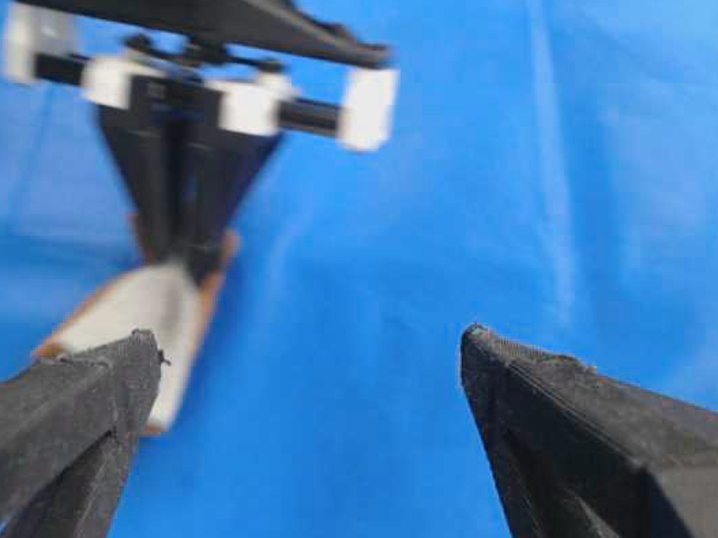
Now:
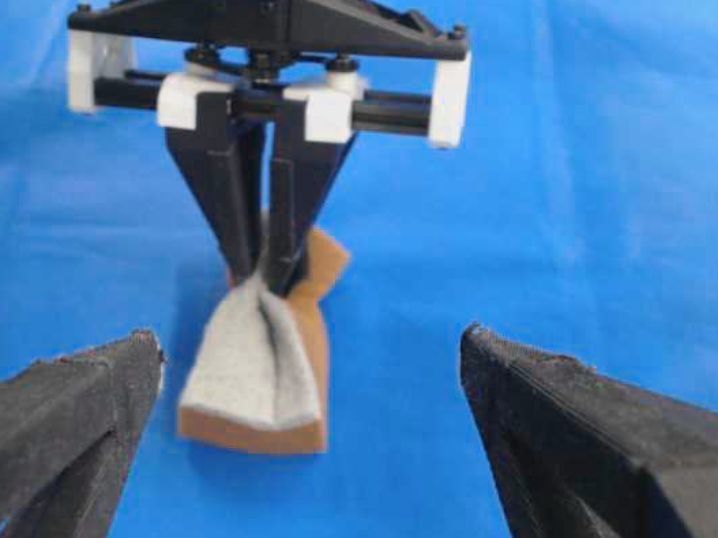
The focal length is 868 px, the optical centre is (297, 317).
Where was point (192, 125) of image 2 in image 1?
moved
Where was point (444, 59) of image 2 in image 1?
moved
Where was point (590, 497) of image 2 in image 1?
on the gripper
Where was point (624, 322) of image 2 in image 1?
[611, 328]
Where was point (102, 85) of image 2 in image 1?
moved
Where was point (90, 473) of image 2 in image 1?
on the gripper
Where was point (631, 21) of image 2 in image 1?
[631, 29]
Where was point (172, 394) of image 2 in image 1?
hidden
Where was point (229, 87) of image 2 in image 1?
moved
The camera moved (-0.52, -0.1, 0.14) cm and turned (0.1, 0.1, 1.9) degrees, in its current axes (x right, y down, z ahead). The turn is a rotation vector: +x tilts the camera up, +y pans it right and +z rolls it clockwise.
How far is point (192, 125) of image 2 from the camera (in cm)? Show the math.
Match in image 1: it moved, so can't triangulate
Depth ≈ 28.7 cm
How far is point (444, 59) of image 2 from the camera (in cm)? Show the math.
Match in image 1: it moved, so can't triangulate
Depth ≈ 25.9 cm
